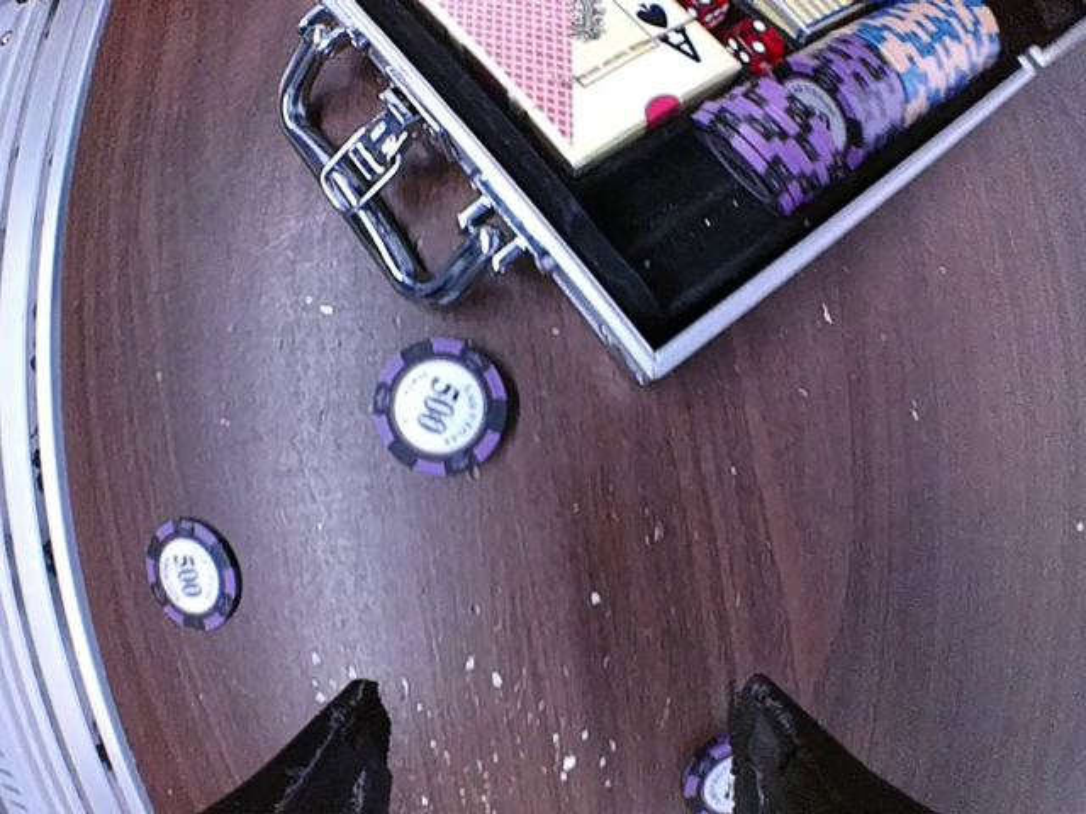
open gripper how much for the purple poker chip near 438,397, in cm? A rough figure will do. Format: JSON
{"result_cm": 4}
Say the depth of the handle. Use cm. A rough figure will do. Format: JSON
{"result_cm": 16}
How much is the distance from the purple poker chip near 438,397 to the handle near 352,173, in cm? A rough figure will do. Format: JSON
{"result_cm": 7}
